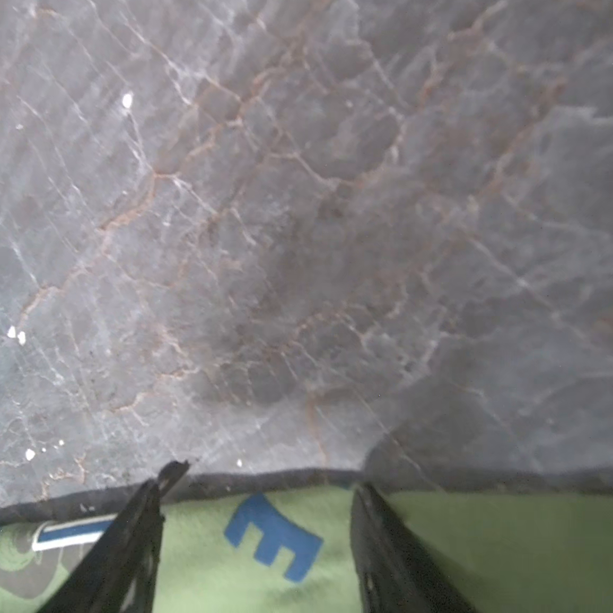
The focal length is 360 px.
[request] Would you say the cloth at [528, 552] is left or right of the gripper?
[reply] right
